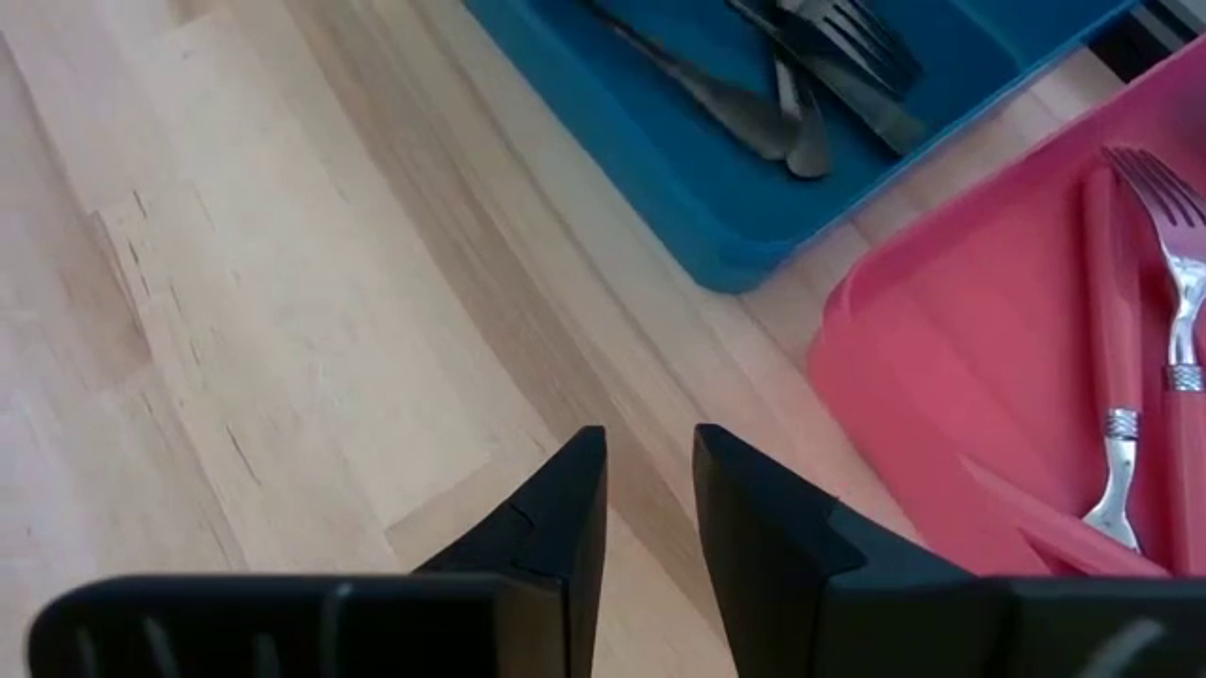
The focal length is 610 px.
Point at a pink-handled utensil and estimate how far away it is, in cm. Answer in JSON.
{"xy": [1112, 262], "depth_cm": 22.1}
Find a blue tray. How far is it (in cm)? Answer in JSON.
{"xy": [986, 38], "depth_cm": 25.6}
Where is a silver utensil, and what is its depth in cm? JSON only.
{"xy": [743, 110], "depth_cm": 25.1}
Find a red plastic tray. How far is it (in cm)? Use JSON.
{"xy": [948, 355], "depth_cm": 22.3}
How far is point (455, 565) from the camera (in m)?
0.06
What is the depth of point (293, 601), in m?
0.04
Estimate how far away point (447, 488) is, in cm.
21.6
